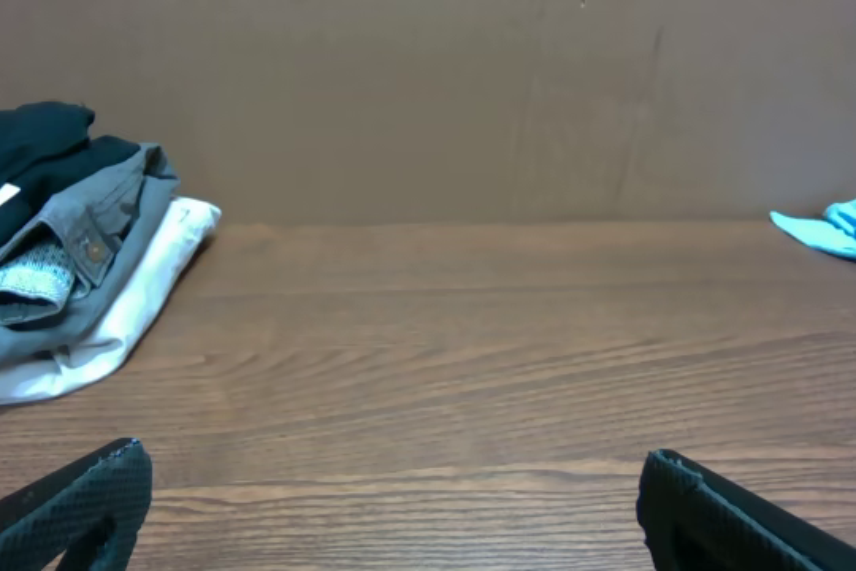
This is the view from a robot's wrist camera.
Centering the tool tip on the small white label located at column 10, row 189 calls for a sideways translation of 0.26 meters left.
I need to move sideways to line up with the black garment located at column 56, row 173, and the move is 0.25 meters left.
Measured along the approach axis, the fingertips are short of the black garment located at column 56, row 173 by 0.30 meters.
Depth-wise, along the approach, the small white label located at column 10, row 189 lies in front of the fingers by 0.27 meters.
